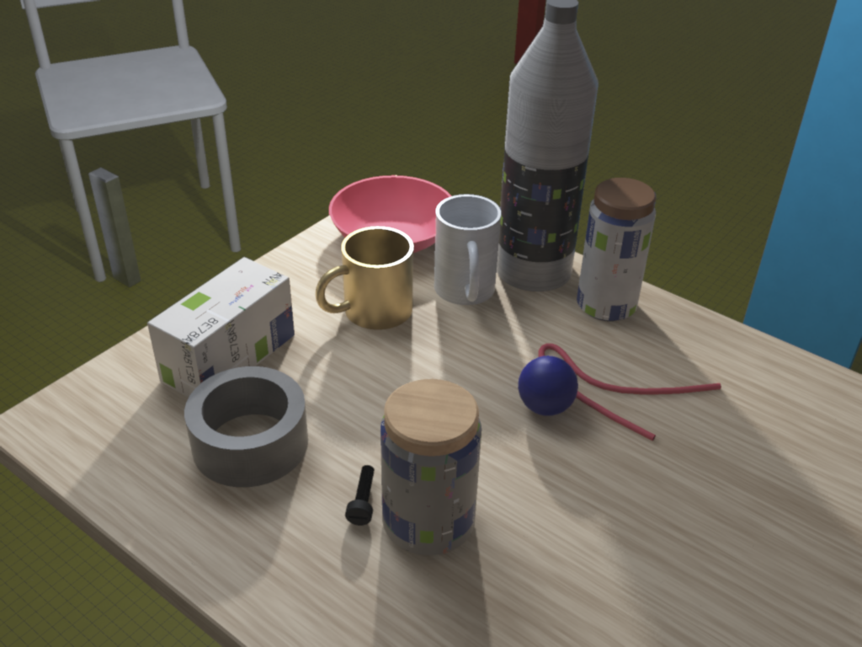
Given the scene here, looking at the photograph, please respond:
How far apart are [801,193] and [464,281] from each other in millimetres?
1210

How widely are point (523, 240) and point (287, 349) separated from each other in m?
0.277

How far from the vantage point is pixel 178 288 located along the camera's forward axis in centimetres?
258.0

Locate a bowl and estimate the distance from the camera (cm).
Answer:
[390,207], 116.6 cm

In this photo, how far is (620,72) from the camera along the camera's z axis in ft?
12.211

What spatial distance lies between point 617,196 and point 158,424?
0.496 metres

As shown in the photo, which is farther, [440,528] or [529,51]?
[529,51]

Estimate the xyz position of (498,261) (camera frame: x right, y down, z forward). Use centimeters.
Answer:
(7.7, -7.0, 107.1)

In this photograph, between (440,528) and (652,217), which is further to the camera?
(652,217)

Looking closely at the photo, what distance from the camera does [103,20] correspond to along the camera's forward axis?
403.5 centimetres

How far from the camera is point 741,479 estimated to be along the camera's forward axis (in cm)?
84.6

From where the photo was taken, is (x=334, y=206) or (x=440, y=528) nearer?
(x=440, y=528)

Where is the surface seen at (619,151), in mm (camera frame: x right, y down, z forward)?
(646, -588, 3227)

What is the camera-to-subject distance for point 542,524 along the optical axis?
0.802m

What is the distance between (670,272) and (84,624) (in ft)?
5.778

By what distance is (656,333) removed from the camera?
39.54 inches

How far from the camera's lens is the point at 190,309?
2.948 ft

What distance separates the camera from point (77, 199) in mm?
2432

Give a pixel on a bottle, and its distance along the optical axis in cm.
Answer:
(546, 154), 94.9 cm
